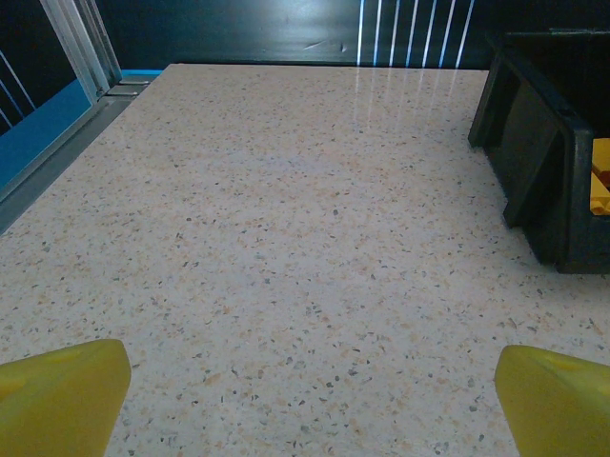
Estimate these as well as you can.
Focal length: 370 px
How far does the camera sit from the spot at (196, 243) (inches)? Leave out the unit.
=> 9.3
How far does the camera sit from the aluminium rail at (81, 48) (inches)? Leave out the unit.
=> 16.9
How far does the camera sit from the black bin at (543, 143) (inches)? Leave out the unit.
=> 7.6
How far does the camera sit from the spot at (397, 173) (inches)? Leave out the unit.
=> 10.9
How far does the camera sit from the spot at (276, 304) (inches)? Leave out the unit.
=> 7.9
How far does the camera sit from the spot at (234, 72) (inches)? Leave out the unit.
=> 16.5
Does the spot at (482, 315) sit beyond the 3 inches mark from the camera? Reply YES or NO.
=> YES
